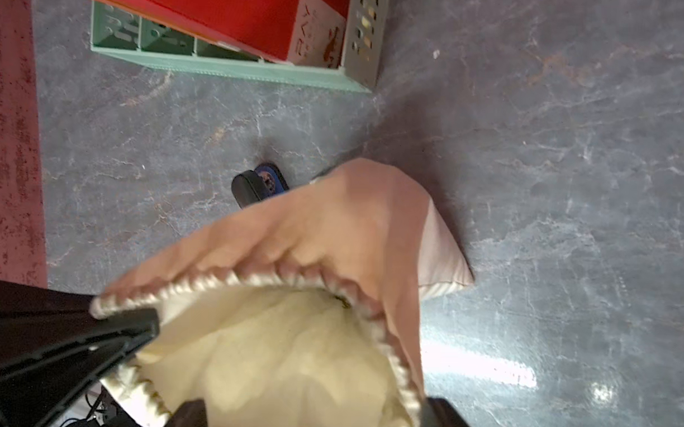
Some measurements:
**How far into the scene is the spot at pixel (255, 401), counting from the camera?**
171mm

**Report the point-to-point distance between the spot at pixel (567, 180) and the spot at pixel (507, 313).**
125mm

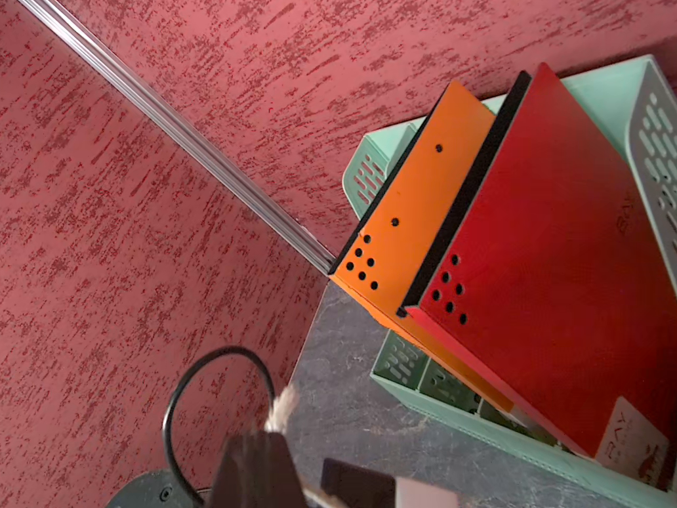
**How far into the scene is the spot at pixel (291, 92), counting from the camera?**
662mm

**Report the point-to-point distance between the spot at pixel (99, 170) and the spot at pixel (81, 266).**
163mm

